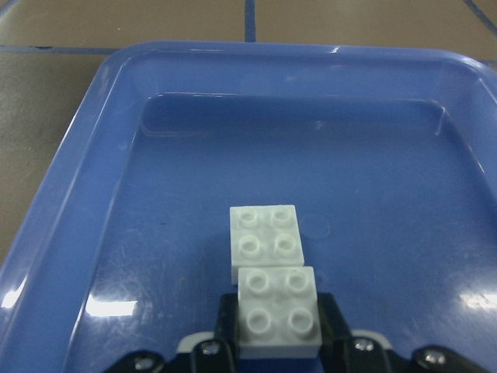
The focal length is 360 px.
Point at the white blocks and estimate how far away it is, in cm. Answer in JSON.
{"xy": [266, 233], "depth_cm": 16.5}
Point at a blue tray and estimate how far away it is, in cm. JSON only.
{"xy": [67, 175], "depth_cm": 17.2}
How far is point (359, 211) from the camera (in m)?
0.199
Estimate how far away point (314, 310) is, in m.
0.140
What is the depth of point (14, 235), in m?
0.185
